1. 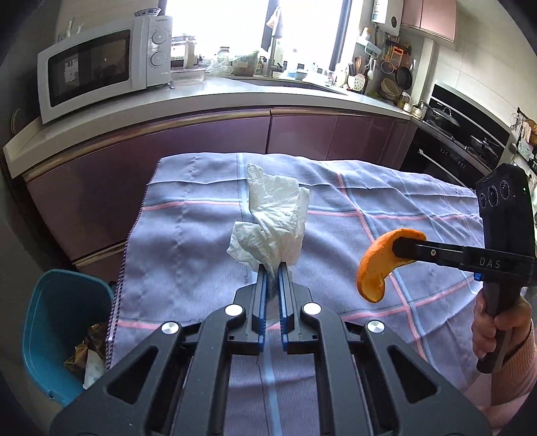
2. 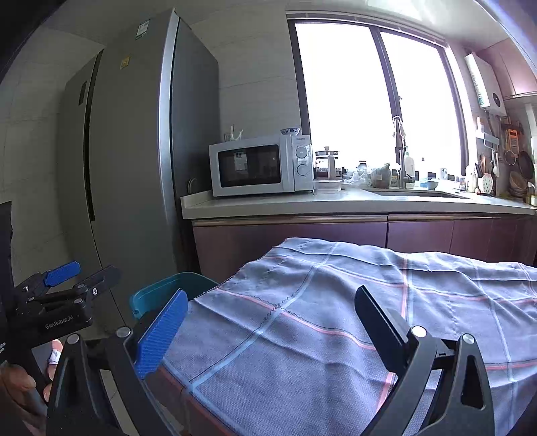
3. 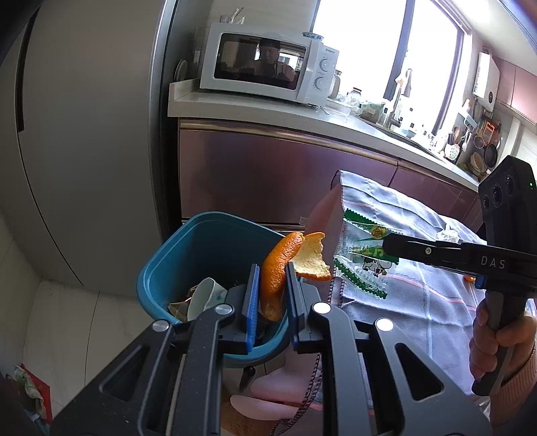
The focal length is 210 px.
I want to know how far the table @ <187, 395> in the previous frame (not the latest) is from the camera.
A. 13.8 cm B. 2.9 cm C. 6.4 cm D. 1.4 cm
A

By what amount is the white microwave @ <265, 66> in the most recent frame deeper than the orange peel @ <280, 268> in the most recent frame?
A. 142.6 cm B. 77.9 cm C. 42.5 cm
C

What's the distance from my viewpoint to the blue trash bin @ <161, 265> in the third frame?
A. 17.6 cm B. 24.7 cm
B

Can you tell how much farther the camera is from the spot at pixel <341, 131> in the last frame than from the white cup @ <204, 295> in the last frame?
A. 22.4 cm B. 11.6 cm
A

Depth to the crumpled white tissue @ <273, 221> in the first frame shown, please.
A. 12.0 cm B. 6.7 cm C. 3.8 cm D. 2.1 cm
A

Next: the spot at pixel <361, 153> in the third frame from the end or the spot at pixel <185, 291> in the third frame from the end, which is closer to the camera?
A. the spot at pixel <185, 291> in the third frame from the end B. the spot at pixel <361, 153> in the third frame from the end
A

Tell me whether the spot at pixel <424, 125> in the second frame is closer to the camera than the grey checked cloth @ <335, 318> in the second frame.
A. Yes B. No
B

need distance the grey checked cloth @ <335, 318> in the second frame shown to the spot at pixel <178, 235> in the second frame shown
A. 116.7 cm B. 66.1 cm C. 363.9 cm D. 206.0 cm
B

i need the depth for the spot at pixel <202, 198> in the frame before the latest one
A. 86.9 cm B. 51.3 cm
A

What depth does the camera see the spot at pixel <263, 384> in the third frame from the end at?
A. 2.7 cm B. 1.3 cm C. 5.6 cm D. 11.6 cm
D

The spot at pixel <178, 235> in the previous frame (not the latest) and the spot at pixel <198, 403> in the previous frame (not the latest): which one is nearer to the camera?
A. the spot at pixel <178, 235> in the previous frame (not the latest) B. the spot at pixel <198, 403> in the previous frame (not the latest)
B

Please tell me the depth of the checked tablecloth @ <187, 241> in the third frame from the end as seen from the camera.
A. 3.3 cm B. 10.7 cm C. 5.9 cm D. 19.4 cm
D

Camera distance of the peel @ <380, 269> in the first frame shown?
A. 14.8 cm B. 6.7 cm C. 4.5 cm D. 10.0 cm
A

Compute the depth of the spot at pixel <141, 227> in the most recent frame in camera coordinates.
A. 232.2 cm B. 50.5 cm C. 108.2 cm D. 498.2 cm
B

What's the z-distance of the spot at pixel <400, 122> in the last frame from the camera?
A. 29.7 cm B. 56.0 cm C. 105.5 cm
C

